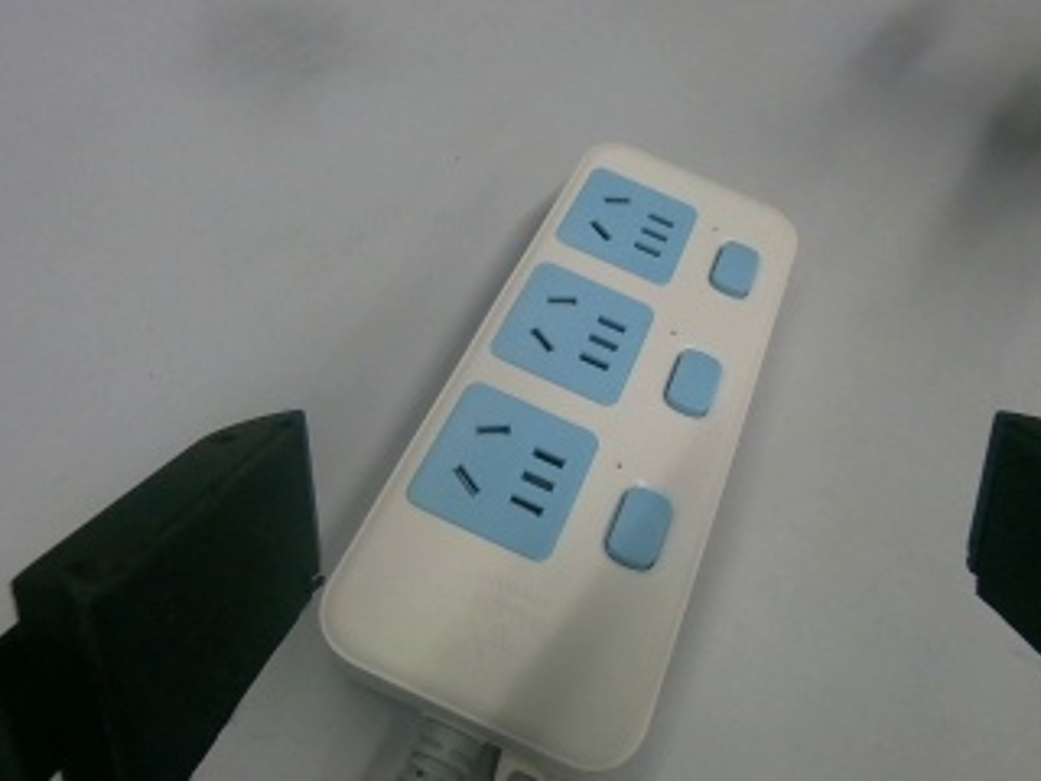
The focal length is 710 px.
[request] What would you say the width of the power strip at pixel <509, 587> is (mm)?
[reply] My estimate is 70 millimeters.
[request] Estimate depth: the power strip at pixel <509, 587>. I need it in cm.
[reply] Around 14.8 centimeters.
